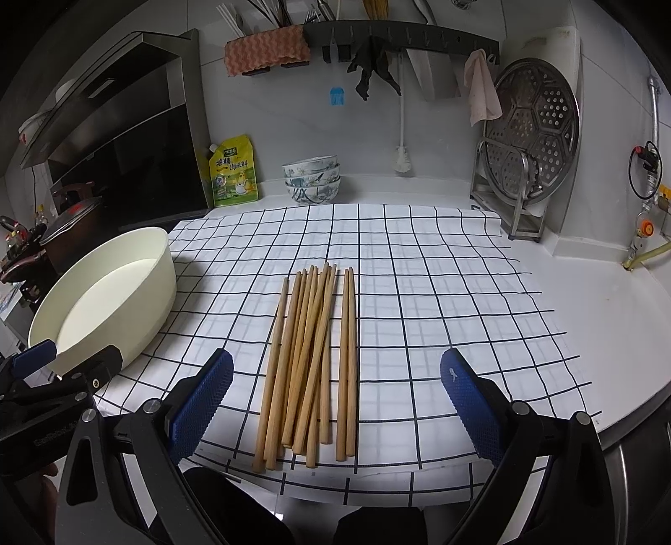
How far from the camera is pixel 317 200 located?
1.615 ft

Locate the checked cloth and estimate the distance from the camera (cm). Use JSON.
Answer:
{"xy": [440, 302], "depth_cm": 28.7}

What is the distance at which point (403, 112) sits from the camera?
46.5 centimetres

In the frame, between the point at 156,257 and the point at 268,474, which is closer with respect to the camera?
the point at 268,474

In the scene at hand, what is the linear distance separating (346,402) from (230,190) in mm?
579

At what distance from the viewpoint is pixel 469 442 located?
15.6cm

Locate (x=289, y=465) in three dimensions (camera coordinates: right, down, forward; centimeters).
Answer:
(-3.6, 13.5, 15.7)

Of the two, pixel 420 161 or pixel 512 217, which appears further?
pixel 420 161

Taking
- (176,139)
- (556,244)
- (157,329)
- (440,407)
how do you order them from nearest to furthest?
(440,407)
(157,329)
(556,244)
(176,139)

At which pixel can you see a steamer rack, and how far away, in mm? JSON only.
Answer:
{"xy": [531, 138], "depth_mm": 304}

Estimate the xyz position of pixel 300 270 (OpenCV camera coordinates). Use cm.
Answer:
(-5.1, -2.1, 35.0)

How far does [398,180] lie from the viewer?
568 mm

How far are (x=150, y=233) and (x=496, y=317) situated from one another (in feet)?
1.690

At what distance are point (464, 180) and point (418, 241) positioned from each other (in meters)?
0.311

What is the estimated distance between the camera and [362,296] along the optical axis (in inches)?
11.95

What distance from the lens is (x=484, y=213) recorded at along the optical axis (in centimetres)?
40.9

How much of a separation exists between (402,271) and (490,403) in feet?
0.919

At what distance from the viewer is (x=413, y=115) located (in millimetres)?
470

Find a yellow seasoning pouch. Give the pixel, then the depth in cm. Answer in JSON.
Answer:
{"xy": [233, 172], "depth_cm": 56.5}

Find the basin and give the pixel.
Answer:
[105,298]

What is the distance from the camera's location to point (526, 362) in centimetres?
20.5
